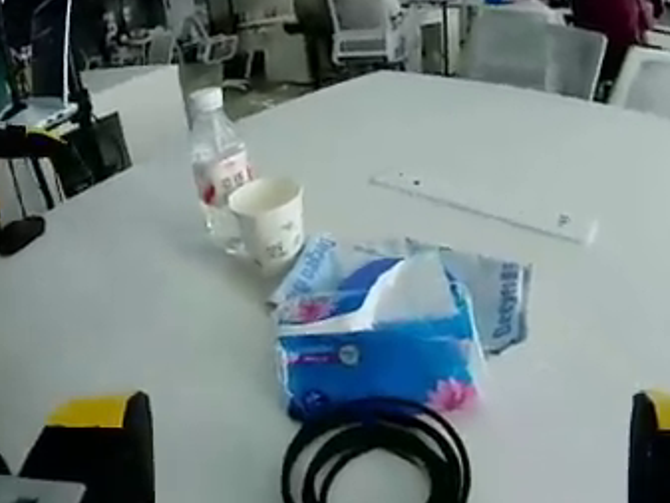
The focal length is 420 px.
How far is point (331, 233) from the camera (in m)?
0.48
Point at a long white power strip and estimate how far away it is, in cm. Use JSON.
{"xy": [533, 215], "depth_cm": 48.3}
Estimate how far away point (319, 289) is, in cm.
38.3
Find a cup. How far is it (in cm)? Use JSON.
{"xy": [259, 195], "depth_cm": 42.1}
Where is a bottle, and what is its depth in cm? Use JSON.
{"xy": [219, 156], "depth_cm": 39.5}
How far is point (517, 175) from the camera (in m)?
0.57
